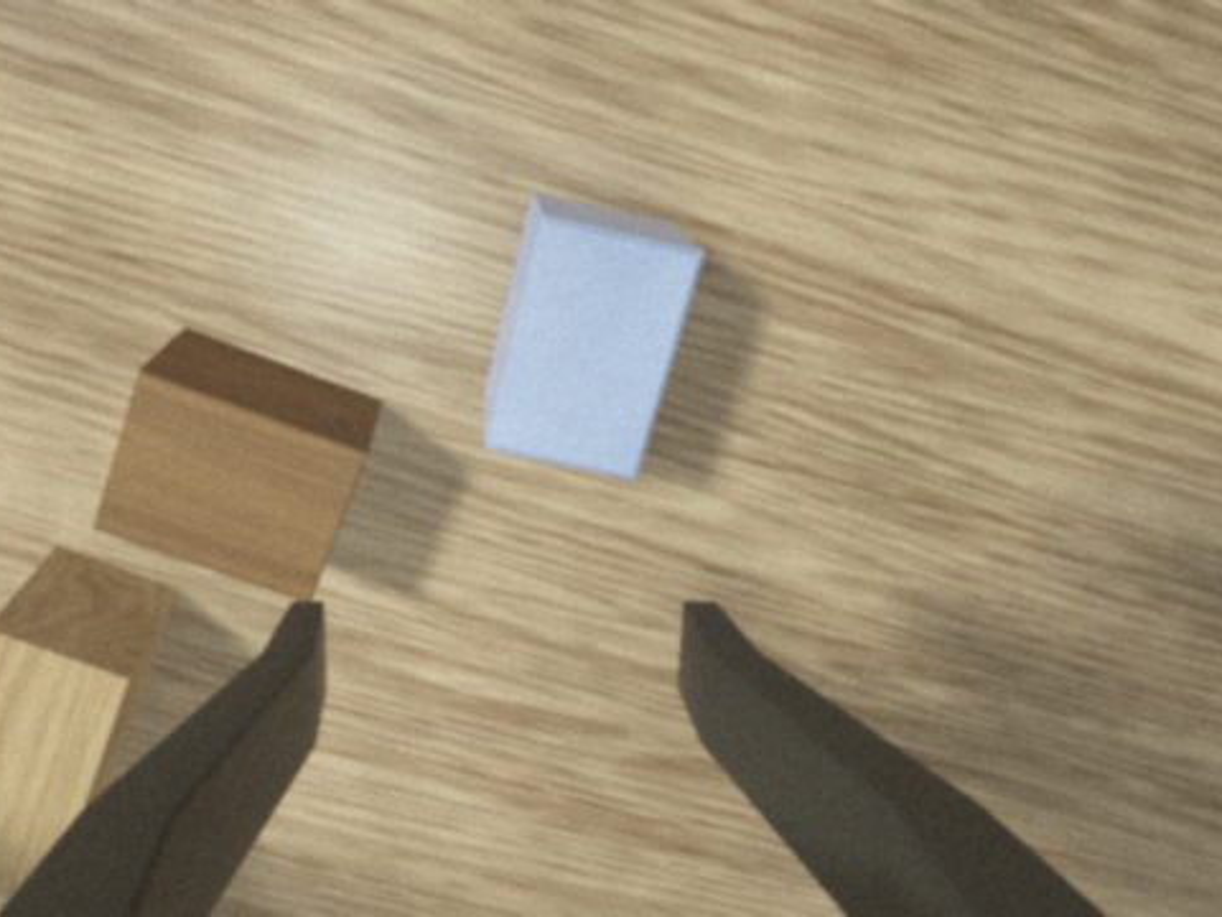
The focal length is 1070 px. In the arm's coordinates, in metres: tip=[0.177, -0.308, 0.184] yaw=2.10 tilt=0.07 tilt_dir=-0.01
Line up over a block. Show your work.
Block: pixel (589, 334)
Spot straight below the gripper: (490, 366)
Error right in the picture ~ 0.022 m
Error up in the picture ~ 0.022 m
Picture right, in the arm's axes = (cos(yaw), sin(yaw)) = (cos(2.10), sin(2.10)) = (-0.505, 0.863)
Picture up, in the arm's axes = (-sin(yaw), cos(yaw)) = (-0.863, -0.505)
Move = error right * picture right + error up * picture up = 0.022 * (-0.505, 0.863) + 0.022 * (-0.863, -0.505) = (-0.030, 0.008) m
Goal = tip + move = (0.177, -0.308) + (-0.030, 0.008) = (0.147, -0.300) m
Distance to move = sqrt((-0.030)**2 + 0.008**2) = 0.031 m
Lined up before the move (within 0.02 m)? 0.031 >= 0.02, so no
